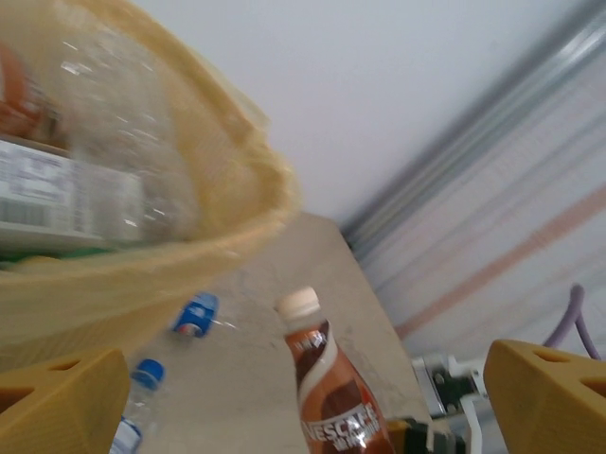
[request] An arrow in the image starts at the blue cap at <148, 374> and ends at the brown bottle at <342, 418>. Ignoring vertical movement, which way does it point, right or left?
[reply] right
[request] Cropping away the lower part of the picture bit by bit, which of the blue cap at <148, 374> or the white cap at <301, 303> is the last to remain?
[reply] the white cap
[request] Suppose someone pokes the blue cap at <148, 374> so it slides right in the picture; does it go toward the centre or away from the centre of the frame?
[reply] toward the centre
